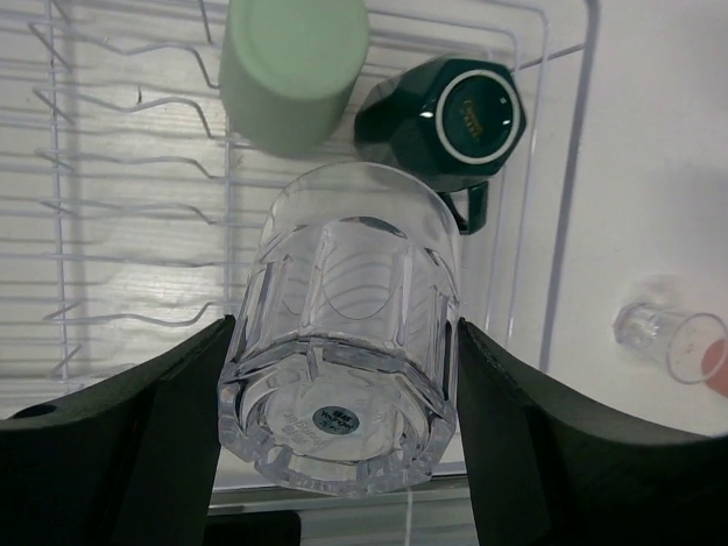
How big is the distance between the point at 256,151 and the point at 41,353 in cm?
22.1

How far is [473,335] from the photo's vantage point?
129mm

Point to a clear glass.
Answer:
(344, 342)

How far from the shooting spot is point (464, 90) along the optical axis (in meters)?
0.229

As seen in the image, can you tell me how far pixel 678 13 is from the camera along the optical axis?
15.47 inches

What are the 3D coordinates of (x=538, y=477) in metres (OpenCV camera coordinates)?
(0.029, 0.034, 0.075)

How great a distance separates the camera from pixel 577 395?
8.7 centimetres

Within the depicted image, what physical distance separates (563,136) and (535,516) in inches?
14.97

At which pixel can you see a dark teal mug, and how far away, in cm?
(453, 114), 23.0 cm

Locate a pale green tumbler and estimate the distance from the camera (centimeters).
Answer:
[289, 69], 19.2 centimeters

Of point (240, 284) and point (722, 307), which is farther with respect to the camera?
point (722, 307)

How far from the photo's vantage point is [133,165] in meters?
0.327

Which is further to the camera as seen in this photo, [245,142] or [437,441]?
[245,142]

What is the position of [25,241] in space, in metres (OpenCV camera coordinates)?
(-0.241, -0.022, 0.320)

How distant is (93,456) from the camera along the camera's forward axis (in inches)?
2.68

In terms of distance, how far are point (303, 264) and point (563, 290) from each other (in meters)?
0.360

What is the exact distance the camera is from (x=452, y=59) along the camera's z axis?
0.229 m

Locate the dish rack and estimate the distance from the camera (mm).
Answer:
(559, 226), 408 mm

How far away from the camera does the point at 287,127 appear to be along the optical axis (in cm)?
24.5

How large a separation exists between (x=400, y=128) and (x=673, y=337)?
1.276ft

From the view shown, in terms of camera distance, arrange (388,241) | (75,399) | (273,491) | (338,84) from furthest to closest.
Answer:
1. (273,491)
2. (338,84)
3. (388,241)
4. (75,399)
